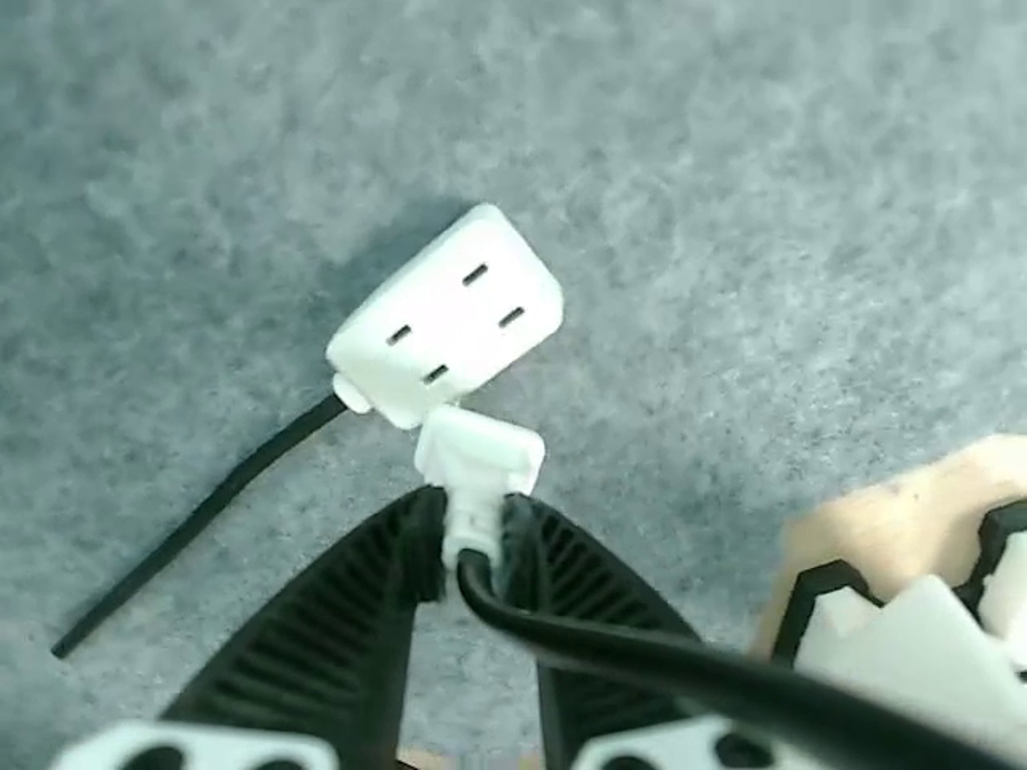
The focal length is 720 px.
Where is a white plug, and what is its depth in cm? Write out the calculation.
Position in the image: (475, 300)
Edges: (348, 405), (533, 254)
Size in pixels = √((533 - 348)² + (405 - 254)²) = 239 px
True size ≈ 5.5 cm
Depth = focal length · true size / size in pixels = 720 · 5.5 / 239 = 16.6 cm
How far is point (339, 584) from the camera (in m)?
0.103
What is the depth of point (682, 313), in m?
0.172
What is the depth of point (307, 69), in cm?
15.1
